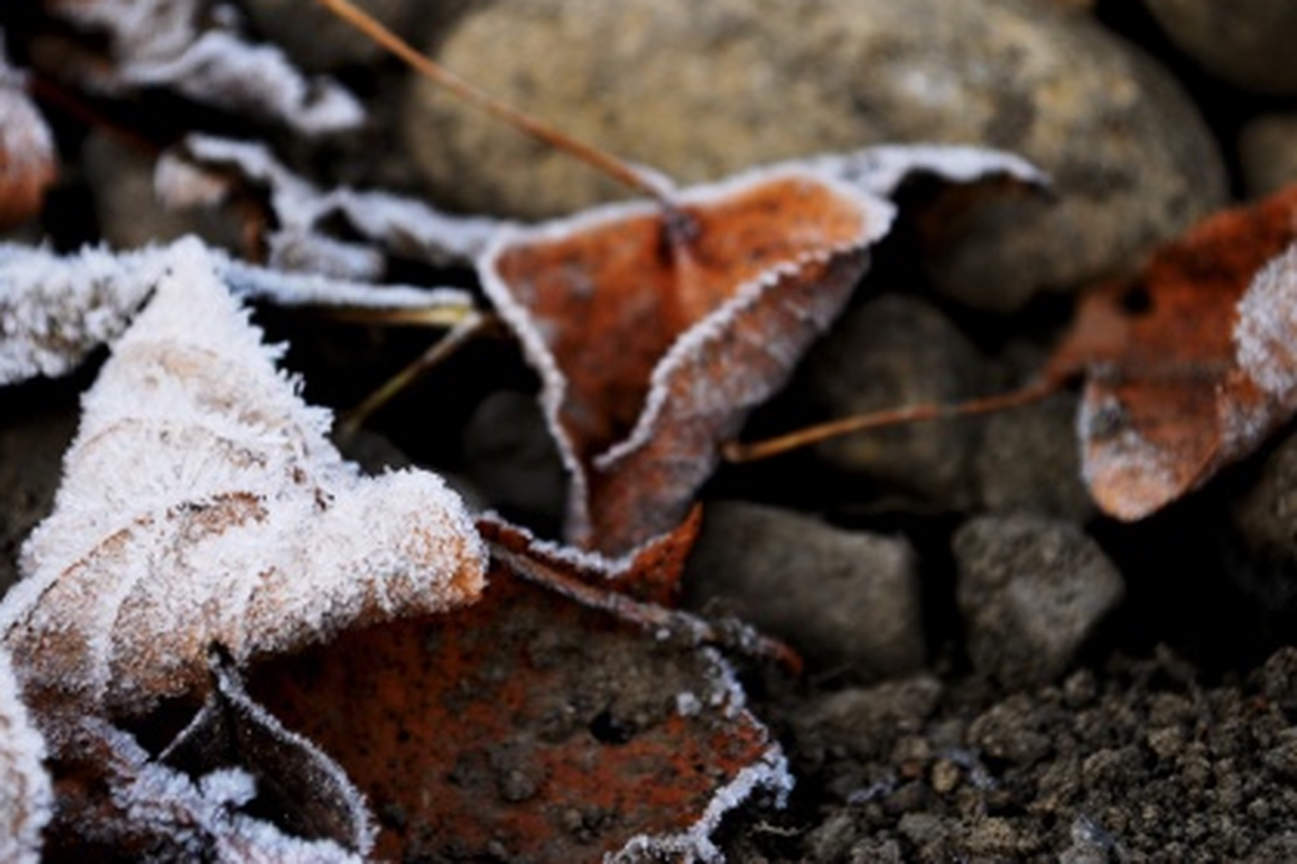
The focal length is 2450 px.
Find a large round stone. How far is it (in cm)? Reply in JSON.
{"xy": [821, 88], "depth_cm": 27.0}
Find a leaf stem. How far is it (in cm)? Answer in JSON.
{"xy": [456, 78], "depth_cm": 27.7}
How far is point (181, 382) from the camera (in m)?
0.221
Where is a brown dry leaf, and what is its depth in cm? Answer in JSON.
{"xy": [691, 317], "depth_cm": 24.9}
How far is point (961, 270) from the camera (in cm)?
27.0
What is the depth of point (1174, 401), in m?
0.244
